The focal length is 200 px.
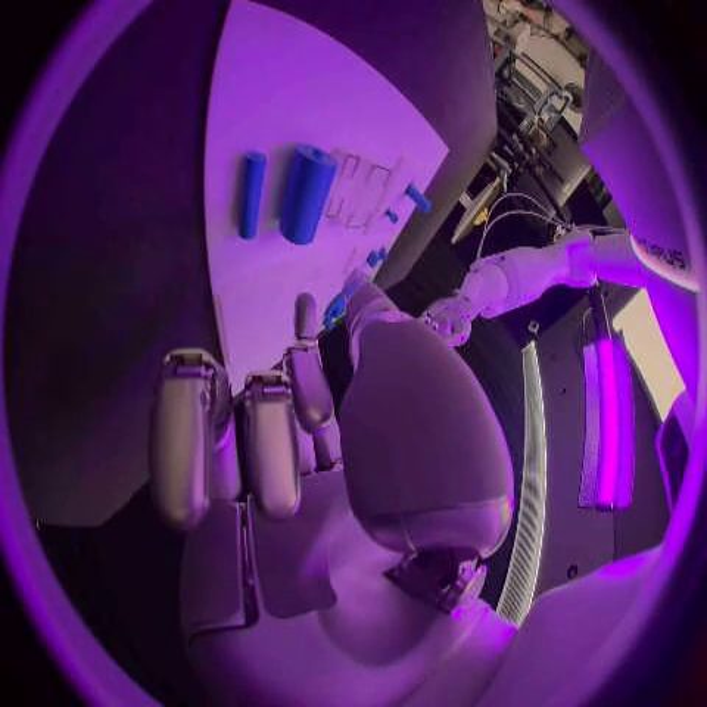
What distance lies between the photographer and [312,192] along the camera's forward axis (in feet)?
0.399

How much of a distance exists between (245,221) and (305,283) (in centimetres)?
14.9

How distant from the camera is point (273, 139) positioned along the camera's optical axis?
0.098 metres

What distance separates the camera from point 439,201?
45.0cm

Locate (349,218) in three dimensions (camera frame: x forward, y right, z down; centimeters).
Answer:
(20.5, 0.1, -12.1)

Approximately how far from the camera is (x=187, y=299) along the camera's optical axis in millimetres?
134

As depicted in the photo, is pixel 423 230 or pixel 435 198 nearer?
pixel 435 198

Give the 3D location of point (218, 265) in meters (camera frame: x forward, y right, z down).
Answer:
(0.136, -0.107, -0.057)

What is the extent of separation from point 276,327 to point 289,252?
11.1cm

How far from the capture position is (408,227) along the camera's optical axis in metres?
0.426

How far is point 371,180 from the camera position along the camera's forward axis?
17.8 centimetres

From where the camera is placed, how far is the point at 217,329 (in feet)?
0.606

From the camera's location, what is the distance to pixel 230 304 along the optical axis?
0.176m

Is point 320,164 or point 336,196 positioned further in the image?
point 336,196

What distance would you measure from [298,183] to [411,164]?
0.212 metres

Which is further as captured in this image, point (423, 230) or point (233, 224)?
point (423, 230)

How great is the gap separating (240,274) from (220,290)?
2.3 cm

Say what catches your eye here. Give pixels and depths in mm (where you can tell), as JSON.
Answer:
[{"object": "thick blue cylinder", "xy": [308, 192], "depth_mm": 121}, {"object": "board", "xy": [280, 87]}]
